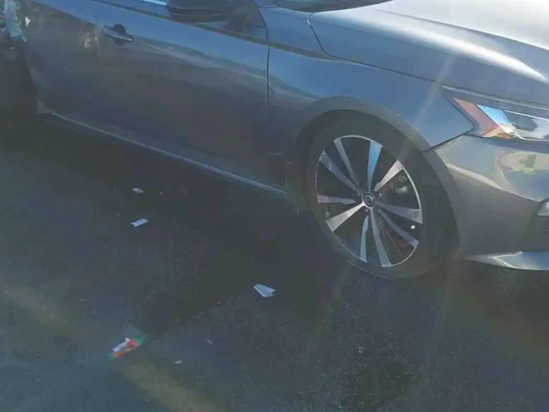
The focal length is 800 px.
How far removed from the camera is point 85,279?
12.7ft

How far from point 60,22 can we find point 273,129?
1.83m

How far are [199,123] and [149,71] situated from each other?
0.43 m

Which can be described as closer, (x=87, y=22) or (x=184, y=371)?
(x=184, y=371)

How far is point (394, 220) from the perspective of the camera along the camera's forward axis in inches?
134

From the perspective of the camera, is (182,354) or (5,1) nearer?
(182,354)

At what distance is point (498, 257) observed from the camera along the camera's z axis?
3.10m

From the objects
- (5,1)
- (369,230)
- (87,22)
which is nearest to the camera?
(369,230)

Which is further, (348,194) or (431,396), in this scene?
(348,194)

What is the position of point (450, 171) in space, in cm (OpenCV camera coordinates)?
(69, -13, 307)

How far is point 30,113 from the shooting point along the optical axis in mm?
6021

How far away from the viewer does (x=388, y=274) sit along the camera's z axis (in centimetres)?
353

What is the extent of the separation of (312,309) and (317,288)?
17 cm

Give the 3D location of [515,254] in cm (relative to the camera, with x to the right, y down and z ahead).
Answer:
(94, 19, 307)

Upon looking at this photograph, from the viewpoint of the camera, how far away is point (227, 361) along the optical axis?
3.21 metres

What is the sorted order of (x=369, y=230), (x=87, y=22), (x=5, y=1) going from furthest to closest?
(x=5, y=1)
(x=87, y=22)
(x=369, y=230)

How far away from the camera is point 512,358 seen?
3.07m

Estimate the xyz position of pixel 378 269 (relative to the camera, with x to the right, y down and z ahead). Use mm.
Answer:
(467, 284, 3564)

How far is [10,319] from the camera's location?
359 cm

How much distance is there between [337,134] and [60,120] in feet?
8.44

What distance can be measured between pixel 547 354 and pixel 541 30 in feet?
4.38

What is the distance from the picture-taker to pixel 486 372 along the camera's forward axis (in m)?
3.01

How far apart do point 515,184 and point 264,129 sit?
1.27 meters
